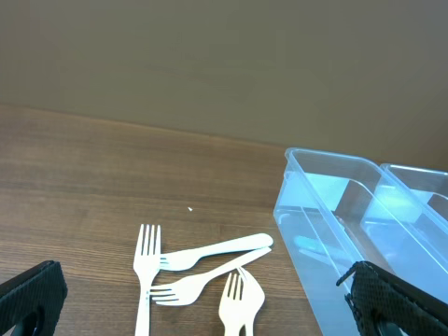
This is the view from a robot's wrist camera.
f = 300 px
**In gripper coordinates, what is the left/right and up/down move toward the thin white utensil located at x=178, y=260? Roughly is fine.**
left: 3 cm / down: 16 cm

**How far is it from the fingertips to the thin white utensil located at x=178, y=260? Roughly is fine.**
23 cm

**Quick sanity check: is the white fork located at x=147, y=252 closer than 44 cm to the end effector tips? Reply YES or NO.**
YES

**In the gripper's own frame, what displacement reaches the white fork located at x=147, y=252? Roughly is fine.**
left: 6 cm / down: 15 cm / forward: 18 cm

